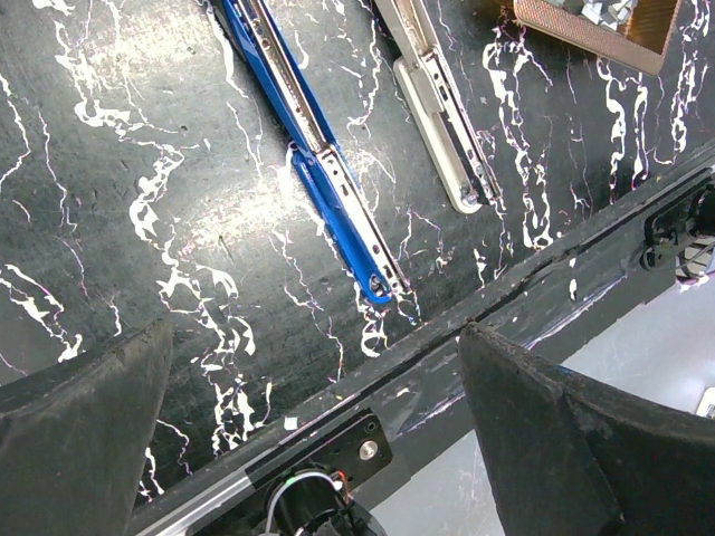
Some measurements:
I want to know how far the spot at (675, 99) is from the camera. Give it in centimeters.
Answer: 57.5 cm
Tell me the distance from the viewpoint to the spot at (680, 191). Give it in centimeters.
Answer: 62.4 cm
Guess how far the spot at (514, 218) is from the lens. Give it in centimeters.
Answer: 49.4 cm
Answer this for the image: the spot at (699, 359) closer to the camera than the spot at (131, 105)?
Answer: no
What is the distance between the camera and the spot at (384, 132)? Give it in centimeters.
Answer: 39.6 cm
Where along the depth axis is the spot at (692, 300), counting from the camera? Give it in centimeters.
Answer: 70.8 cm
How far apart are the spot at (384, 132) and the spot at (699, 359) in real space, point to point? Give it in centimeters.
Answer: 66.8 cm
